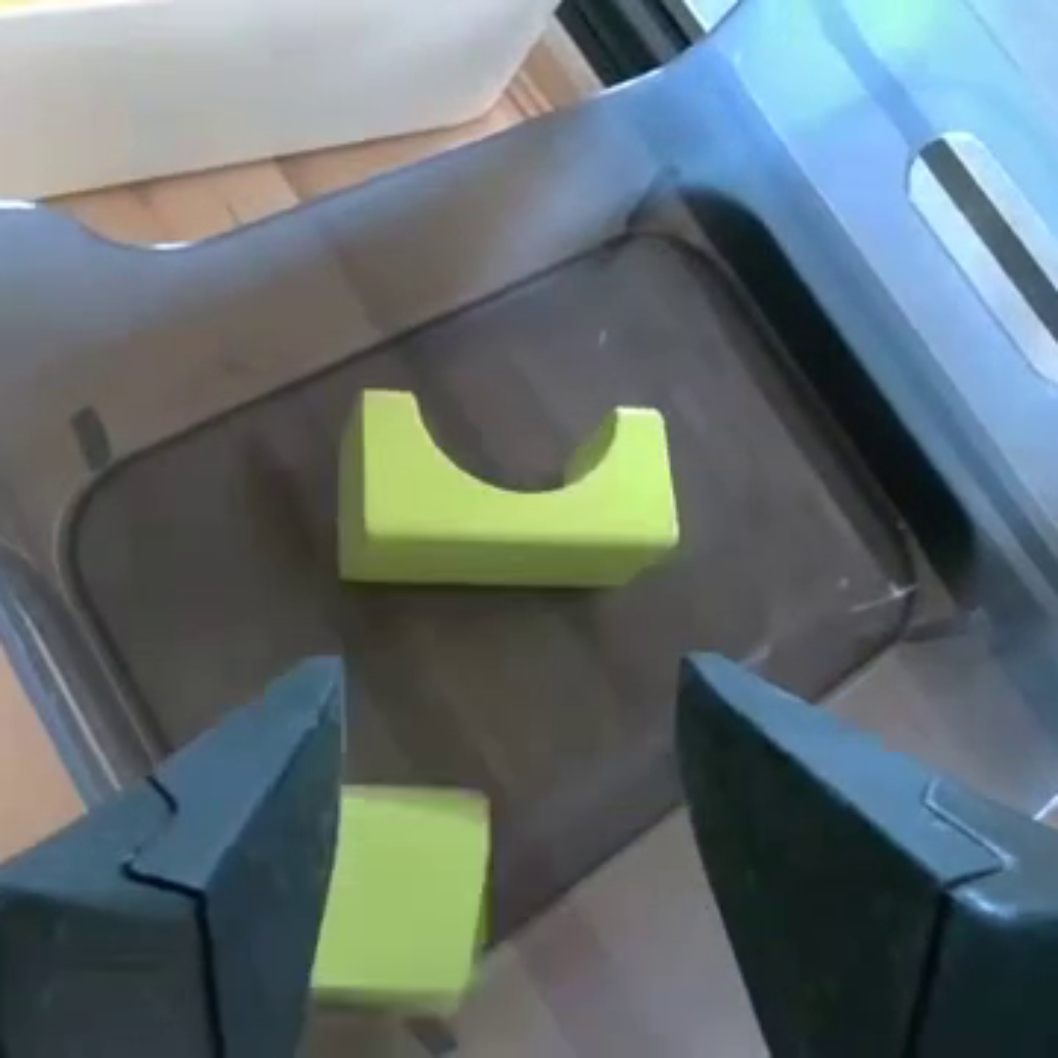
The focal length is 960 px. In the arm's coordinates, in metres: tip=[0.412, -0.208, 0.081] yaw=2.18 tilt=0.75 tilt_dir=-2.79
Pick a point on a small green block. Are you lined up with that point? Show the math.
Small green block: at (407, 839)
Going straight down, the gripper lands at: (384, 780)
Gap right in the picture: about -0.002 m
Gap up in the picture: about -0.012 m
Picture right, in the arm's axes = (cos(yaw), sin(yaw)) = (cos(2.18), sin(2.18)) = (-0.572, 0.820)
Picture up, in the arm's axes = (-sin(yaw), cos(yaw)) = (-0.820, -0.572)
Move = gap right * picture right + gap up * picture up = -0.002 * (-0.572, 0.820) + (-0.012) * (-0.820, -0.572) = (0.011, 0.005) m
New position = tip + move = (0.412, -0.208) + (0.011, 0.005) = (0.423, -0.203) m
Length of the move = sqrt(0.011^2 + 0.005^2) = 0.012 m
Lined up (within 0.02 m)? 0.012 < 0.02, so yes
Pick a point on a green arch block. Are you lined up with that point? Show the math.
Green arch block: at (509, 506)
Going straight down, the gripper lands at: (384, 780)
Gap right in the picture: about 0.016 m
Gap up in the picture: about 0.046 m
Picture right, in the arm's axes = (cos(yaw), sin(yaw)) = (cos(2.18), sin(2.18)) = (-0.572, 0.820)
Picture up, in the arm's axes = (-sin(yaw), cos(yaw)) = (-0.820, -0.572)
Move = gap right * picture right + gap up * picture up = 0.016 * (-0.572, 0.820) + 0.046 * (-0.820, -0.572) = (-0.047, -0.013) m
New position = tip + move = (0.412, -0.208) + (-0.047, -0.013) = (0.365, -0.221) m
Length of the move = sqrt((-0.047)^2 + (-0.013)^2) = 0.049 m
Lined up (within 0.02 m)? 0.049 >= 0.02, so no
